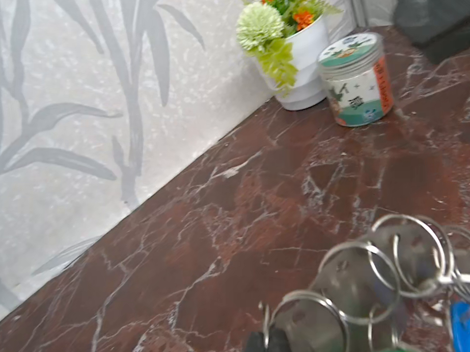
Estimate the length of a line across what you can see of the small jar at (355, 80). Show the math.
Actual size ≈ 7.7 cm
Edges: (325, 85), (387, 75)
Size in the image = √((387 - 325)² + (85 - 75)²) = 63 px
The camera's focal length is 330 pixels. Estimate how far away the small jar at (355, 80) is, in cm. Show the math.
Depth = focal length × actual size / size in the image = 330 × 7.7 / 63 = 40.3 cm
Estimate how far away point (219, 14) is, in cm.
58.4
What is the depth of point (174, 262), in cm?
39.0
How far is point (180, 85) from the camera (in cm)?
56.8
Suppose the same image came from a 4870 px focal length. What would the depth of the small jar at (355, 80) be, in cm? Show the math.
Depth = focal length × actual size / size in the image = 4870 × 7.7 / 63 = 595.2 cm
